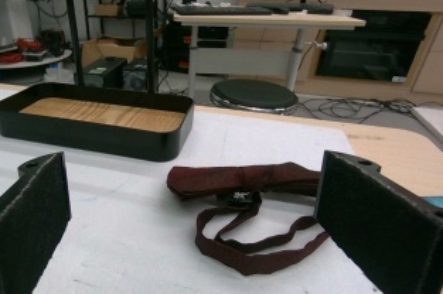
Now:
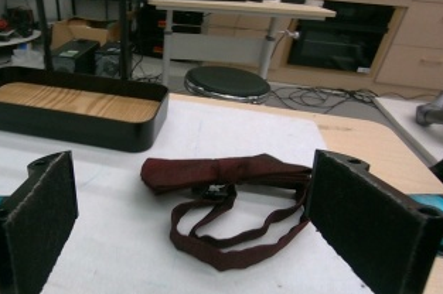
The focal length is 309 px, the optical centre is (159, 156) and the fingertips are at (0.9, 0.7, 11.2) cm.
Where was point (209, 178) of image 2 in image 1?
[234, 185]
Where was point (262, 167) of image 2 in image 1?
[287, 174]
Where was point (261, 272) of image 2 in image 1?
[287, 277]
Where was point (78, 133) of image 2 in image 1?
[108, 144]
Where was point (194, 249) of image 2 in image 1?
[219, 253]
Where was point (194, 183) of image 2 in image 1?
[219, 189]
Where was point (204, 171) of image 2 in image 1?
[229, 178]
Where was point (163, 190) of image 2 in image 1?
[188, 195]
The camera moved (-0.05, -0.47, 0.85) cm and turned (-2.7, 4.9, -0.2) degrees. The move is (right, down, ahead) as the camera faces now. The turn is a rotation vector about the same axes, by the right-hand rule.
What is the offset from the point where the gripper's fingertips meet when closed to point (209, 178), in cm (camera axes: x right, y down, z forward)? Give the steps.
In image 1: (234, 185)
Lens distortion: small
With the camera's turn undone = (234, 185) rotated by (2.7, -4.9, 0.2) degrees = (206, 170)
Disparity in y = 170 - 178 = -8 px, too small to triangulate
Depth by eye ≈ 20.9 cm
Right of the camera = (x - centre x) × depth / focal length = (209 - 159) × 20.9 / 309 = 3.4 cm
Down from the camera = (y - centre y) × depth / focal length = (178 - 156) × 20.9 / 309 = 1.5 cm
Offset = (right, down, depth) - fingertips = (3.4, 1.5, 20.9) - (0.9, 0.7, 11.2) = (2.5, 0.8, 9.7) cm
Is that point where the fingertips would close? no
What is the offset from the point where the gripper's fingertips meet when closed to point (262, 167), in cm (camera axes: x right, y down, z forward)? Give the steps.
In image 1: (287, 174)
Lens distortion: small
With the camera's turn undone = (287, 174) rotated by (2.7, -4.9, 0.2) degrees = (257, 159)
Disparity in y = 159 - 167 = -8 px, too small to triangulate
Depth by eye ≈ 22.0 cm
Right of the camera = (x - centre x) × depth / focal length = (262 - 159) × 22.0 / 309 = 7.3 cm
Down from the camera = (y - centre y) × depth / focal length = (167 - 156) × 22.0 / 309 = 0.8 cm
Offset = (right, down, depth) - fingertips = (7.3, 0.8, 22.0) - (0.9, 0.7, 11.2) = (6.4, 0.1, 10.8) cm
Is that point where the fingertips would close? no
